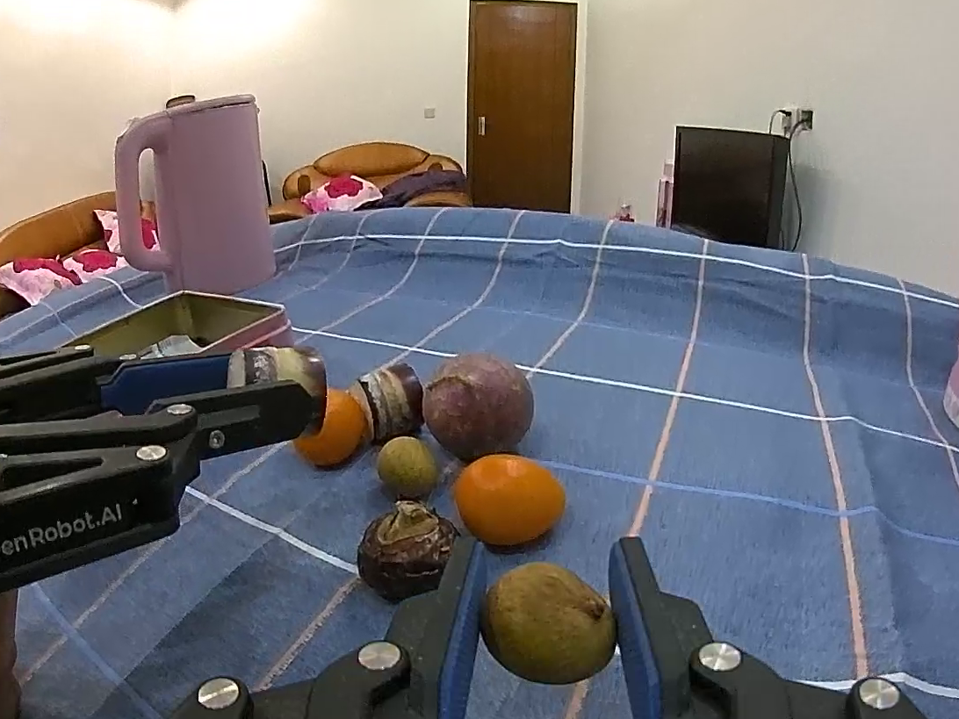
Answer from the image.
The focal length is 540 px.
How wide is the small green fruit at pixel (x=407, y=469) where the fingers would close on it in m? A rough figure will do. 0.03m
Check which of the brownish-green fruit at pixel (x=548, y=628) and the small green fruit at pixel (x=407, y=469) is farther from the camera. the small green fruit
